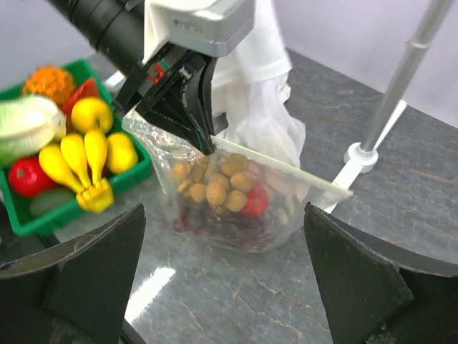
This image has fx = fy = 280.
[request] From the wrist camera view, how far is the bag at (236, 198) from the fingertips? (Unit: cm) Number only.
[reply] 18.2
